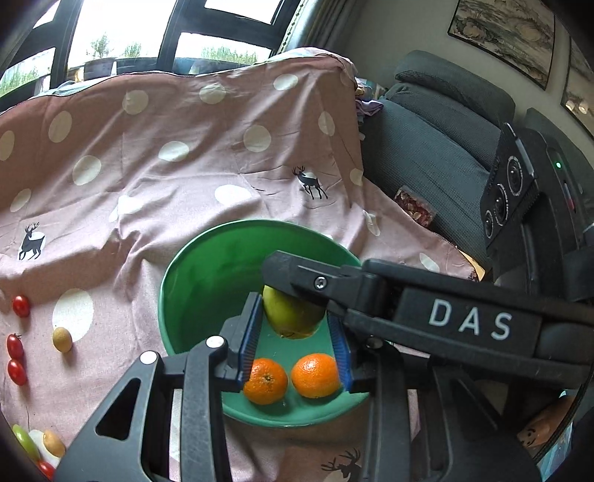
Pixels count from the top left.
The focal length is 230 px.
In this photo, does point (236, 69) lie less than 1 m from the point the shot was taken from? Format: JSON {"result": true}
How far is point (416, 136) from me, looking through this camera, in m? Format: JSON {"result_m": 0.618}
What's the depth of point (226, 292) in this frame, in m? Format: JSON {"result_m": 0.244}
